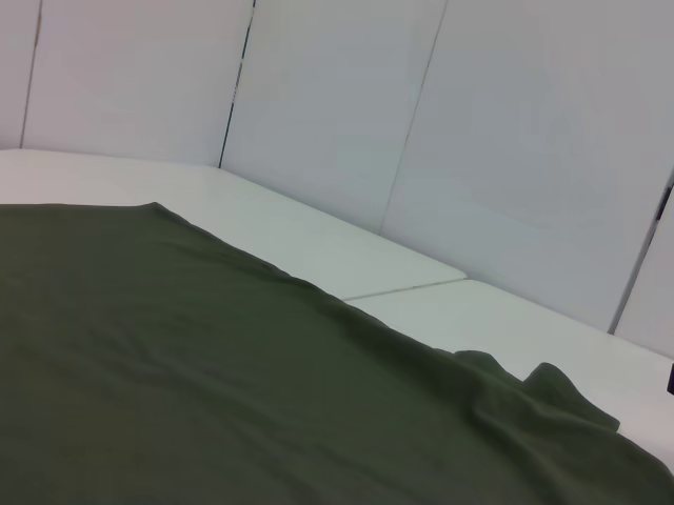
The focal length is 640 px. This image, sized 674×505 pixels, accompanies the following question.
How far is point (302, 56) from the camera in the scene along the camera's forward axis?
110.4cm

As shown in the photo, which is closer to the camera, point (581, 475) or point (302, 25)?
point (581, 475)

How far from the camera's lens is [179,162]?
1.171 m

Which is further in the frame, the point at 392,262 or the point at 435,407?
the point at 392,262

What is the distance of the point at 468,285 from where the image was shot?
89.2 centimetres

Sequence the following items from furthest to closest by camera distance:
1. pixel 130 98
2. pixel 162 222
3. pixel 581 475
pixel 130 98 > pixel 162 222 > pixel 581 475

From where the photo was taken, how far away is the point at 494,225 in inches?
36.52

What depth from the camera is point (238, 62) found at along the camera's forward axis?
1.178 meters

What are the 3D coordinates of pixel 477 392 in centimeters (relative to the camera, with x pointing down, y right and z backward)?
(10.4, 11.3, -49.2)

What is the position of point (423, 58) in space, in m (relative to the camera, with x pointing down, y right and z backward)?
(-0.299, 0.142, -0.970)

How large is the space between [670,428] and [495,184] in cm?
43.6

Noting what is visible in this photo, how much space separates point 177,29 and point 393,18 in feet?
1.163

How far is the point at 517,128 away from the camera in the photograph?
895 millimetres

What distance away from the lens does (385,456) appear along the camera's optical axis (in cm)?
40.2

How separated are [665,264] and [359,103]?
0.511 m

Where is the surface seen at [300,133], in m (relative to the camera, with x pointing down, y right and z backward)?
(-0.217, -0.051, -1.122)

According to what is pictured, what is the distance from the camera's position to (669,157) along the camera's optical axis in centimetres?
78.7

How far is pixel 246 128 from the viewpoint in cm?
119.2

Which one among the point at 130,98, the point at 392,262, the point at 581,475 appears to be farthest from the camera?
the point at 130,98

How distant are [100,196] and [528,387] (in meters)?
0.560

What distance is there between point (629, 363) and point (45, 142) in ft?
2.803

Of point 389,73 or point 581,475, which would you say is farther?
point 389,73

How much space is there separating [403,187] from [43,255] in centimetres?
58.7
